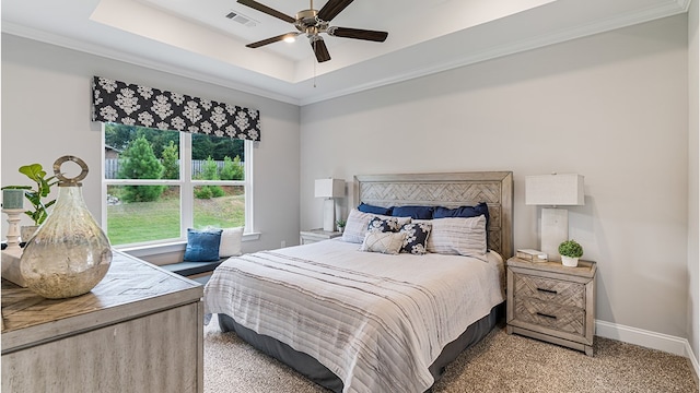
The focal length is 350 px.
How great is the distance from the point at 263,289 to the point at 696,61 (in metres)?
3.43

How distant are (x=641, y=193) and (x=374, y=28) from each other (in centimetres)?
286

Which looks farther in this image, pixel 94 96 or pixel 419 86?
pixel 419 86

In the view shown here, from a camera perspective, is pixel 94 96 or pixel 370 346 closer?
pixel 370 346

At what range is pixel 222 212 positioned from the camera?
468 centimetres

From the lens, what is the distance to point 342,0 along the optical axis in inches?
91.0

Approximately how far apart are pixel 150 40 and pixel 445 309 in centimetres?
355

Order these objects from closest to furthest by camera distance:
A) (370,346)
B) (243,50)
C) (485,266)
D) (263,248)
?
(370,346) → (485,266) → (243,50) → (263,248)

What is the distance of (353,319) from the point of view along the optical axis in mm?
2010

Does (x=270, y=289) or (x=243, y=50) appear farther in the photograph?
(x=243, y=50)

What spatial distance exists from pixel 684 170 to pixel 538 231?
1137 mm

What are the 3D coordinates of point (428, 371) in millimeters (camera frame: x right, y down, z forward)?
(434, 974, 1932)

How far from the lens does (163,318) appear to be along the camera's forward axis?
3.29 feet

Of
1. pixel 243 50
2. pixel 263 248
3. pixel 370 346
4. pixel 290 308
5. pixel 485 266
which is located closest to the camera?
pixel 370 346

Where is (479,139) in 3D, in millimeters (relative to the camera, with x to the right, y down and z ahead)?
(1375, -609, 3693)

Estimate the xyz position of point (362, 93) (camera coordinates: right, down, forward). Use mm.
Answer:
(170, -1400, 4719)

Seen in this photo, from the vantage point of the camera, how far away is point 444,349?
2346 millimetres

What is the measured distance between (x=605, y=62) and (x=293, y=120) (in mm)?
3926

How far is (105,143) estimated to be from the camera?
12.0ft

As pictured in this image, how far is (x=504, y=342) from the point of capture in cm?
290

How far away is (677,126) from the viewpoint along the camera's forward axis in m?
2.69

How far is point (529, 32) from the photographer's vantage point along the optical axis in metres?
3.13

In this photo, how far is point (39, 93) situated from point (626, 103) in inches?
202
